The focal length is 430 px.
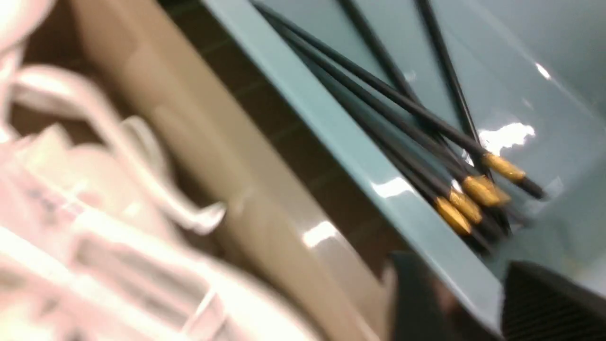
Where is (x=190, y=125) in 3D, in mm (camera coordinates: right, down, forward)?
(-47, -21, 177)

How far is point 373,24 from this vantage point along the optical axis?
0.298 metres

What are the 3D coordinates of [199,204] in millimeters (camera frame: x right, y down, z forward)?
(-50, 14, 202)

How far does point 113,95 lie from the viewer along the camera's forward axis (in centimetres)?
22.7

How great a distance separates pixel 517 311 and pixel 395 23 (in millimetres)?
240

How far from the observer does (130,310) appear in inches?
7.02

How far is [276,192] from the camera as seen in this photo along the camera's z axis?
157mm

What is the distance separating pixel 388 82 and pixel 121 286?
0.655 ft

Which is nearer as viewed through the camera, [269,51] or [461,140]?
[269,51]

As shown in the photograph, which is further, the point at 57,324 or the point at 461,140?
the point at 461,140

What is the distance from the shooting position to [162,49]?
17.1cm

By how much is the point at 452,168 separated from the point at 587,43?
14.0 cm

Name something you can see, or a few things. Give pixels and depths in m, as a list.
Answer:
- chopsticks (388,92): 0.263 m

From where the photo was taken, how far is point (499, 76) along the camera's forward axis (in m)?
0.293

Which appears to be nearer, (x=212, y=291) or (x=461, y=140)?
(x=212, y=291)

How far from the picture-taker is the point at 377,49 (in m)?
0.288

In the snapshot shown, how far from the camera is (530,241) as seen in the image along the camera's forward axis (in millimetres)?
245

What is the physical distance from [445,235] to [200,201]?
112mm
